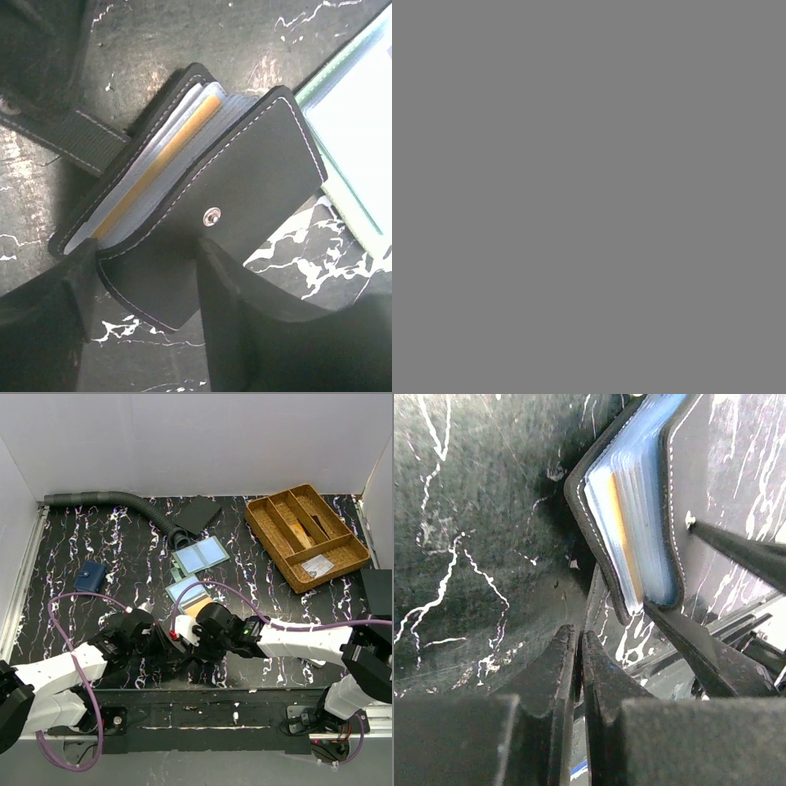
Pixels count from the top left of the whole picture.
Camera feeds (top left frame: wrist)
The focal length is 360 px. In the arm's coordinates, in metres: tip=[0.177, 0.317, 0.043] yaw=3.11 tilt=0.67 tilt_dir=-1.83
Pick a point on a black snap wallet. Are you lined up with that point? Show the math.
Black snap wallet: pixel (239, 179)
Going straight down, the gripper lands at: (148, 245)
Gap right in the picture: about 0.034 m
Gap up in the picture: about 0.029 m
Picture right, in the arm's axes = (cos(yaw), sin(yaw)) = (cos(3.11), sin(3.11)) = (-1.000, 0.032)
Picture up, in the arm's axes = (-sin(yaw), cos(yaw)) = (-0.032, -1.000)
Move = gap right * picture right + gap up * picture up = 0.034 * (-1.000, 0.032) + 0.029 * (-0.032, -1.000) = (-0.035, -0.028) m
Goal = tip + move = (0.177, 0.317) + (-0.035, -0.028) = (0.142, 0.289) m
Distance to move = sqrt((-0.035)^2 + (-0.028)^2) = 0.045 m
Lined up (within 0.02 m)? 0.045 >= 0.02, so no
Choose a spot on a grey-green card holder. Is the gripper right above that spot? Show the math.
Grey-green card holder: pixel (370, 187)
Going straight down, the gripper lands at: (148, 245)
Gap right in the picture: about 0.113 m
Gap up in the picture: about 0.019 m
Picture right, in the arm's axes = (cos(yaw), sin(yaw)) = (cos(3.11), sin(3.11)) = (-1.000, 0.032)
Picture up, in the arm's axes = (-sin(yaw), cos(yaw)) = (-0.032, -1.000)
Move = gap right * picture right + gap up * picture up = 0.113 * (-1.000, 0.032) + 0.019 * (-0.032, -1.000) = (-0.114, -0.015) m
Goal = tip + move = (0.177, 0.317) + (-0.114, -0.015) = (0.063, 0.302) m
Distance to move = sqrt((-0.114)^2 + (-0.015)^2) = 0.115 m
Lined up (within 0.02 m)? 0.115 >= 0.02, so no
